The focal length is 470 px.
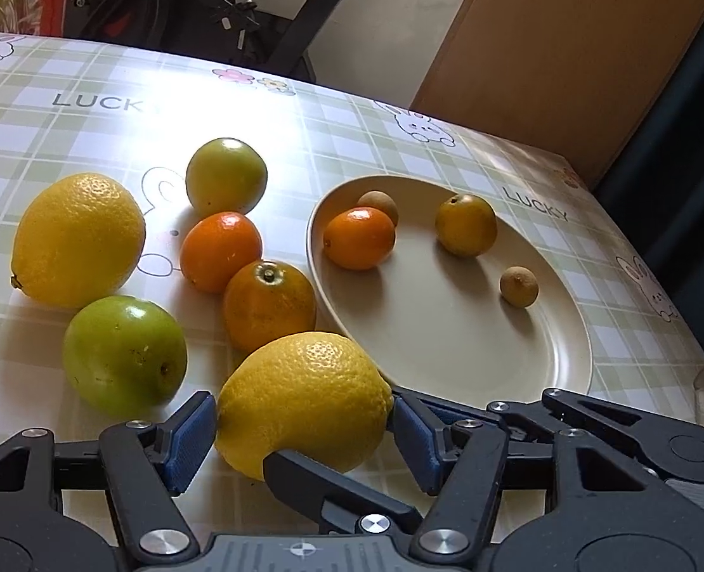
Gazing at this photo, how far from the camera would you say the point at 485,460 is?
0.086 meters

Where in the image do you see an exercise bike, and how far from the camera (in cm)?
(322, 4), 87.7 cm

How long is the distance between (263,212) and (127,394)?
0.537 ft

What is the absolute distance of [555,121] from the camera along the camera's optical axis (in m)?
0.629

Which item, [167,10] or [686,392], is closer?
[686,392]

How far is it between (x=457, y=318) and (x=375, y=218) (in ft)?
0.259

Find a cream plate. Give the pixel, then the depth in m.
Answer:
(441, 351), 0.258 m

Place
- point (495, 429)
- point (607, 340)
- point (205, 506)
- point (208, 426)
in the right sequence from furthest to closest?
point (607, 340), point (205, 506), point (208, 426), point (495, 429)

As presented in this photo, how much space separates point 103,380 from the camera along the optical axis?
143mm

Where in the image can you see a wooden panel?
[599,21]

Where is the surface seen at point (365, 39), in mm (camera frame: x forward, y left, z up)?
(1229, -50, 701)

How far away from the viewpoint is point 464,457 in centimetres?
8.8

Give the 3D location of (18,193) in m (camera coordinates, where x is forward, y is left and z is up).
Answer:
(0.216, 0.186, 0.053)

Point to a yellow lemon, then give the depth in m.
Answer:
(304, 395), 0.134 m

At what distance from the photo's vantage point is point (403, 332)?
0.256m

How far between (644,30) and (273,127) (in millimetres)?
546

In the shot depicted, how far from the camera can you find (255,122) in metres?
0.358

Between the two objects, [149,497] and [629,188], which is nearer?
[149,497]

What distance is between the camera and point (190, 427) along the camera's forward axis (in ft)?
0.350

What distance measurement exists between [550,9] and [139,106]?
21.27 inches

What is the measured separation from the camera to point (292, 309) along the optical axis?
0.192 metres

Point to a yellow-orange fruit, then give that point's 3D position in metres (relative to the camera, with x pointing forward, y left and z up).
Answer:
(466, 225), at (0.306, -0.076, 0.040)
